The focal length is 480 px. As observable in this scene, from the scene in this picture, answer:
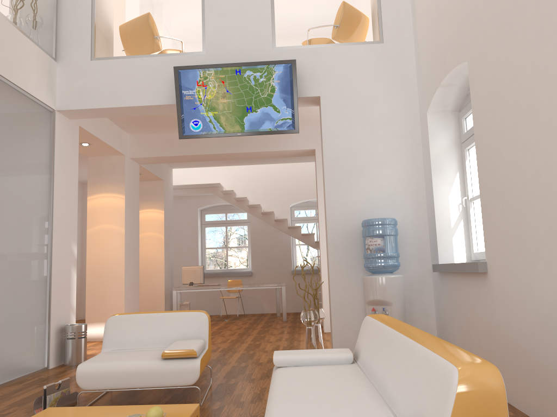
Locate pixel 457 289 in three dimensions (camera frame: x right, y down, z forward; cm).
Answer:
(164, 74, 442)

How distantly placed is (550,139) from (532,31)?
677mm

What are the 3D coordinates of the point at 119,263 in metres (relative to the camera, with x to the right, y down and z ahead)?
(-2.56, 0.88, 7.76)

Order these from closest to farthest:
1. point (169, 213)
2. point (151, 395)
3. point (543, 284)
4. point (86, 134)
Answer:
point (543, 284) → point (151, 395) → point (86, 134) → point (169, 213)

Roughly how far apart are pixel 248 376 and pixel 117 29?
4332mm

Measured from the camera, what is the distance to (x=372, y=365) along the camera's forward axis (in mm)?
2725

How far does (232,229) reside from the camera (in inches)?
553

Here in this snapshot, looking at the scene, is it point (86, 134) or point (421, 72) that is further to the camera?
point (86, 134)

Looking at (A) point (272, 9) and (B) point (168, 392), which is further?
(A) point (272, 9)

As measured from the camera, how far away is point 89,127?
6666 mm

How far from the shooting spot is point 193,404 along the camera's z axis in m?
3.09

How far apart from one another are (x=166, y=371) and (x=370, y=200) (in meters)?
2.93

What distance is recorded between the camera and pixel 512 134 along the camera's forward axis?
3.15 meters

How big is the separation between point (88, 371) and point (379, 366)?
2.22m

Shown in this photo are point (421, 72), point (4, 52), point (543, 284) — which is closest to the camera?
point (543, 284)

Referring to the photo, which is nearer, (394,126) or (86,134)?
(394,126)

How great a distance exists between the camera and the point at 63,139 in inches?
233

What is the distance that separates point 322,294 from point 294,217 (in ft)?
15.0

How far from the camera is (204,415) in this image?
337 cm

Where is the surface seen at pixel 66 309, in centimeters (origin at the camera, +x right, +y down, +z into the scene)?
(-255, 121, 579)

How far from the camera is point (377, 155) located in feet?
18.0

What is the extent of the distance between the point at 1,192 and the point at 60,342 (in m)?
1.97

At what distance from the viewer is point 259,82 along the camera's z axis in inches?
215
